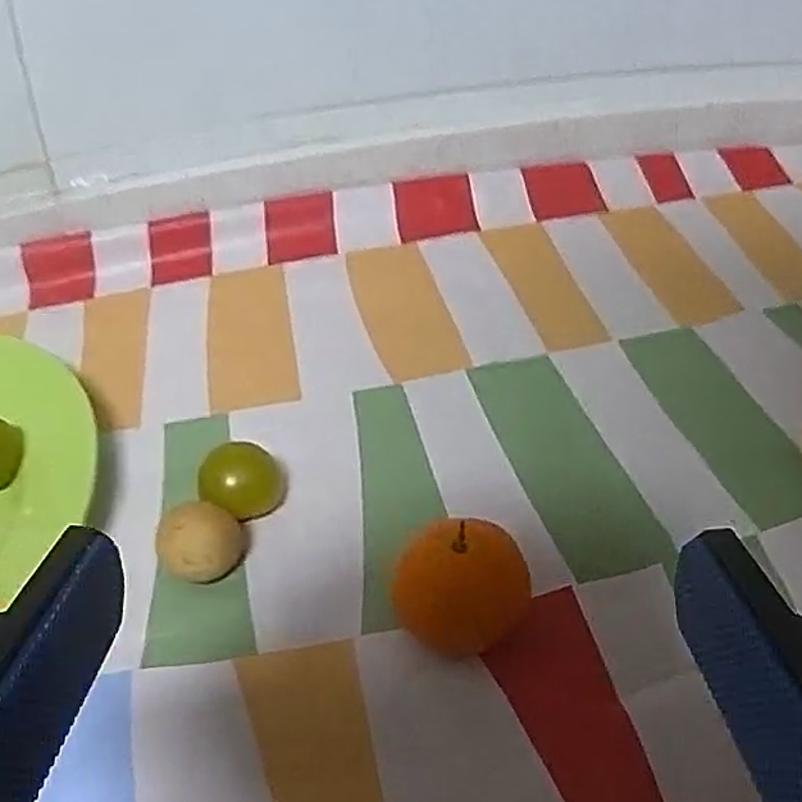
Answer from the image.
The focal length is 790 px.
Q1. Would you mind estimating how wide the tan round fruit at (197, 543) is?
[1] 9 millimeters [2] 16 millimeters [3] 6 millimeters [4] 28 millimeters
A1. 4

